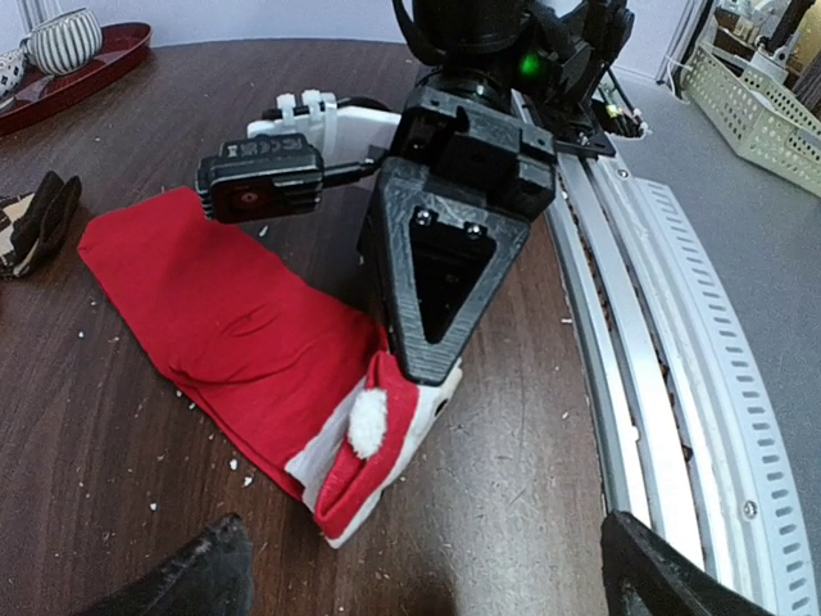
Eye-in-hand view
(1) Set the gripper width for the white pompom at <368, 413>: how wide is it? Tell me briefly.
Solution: Roughly 1.2 cm.
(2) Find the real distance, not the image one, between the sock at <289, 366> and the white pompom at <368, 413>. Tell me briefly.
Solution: 6.9 cm
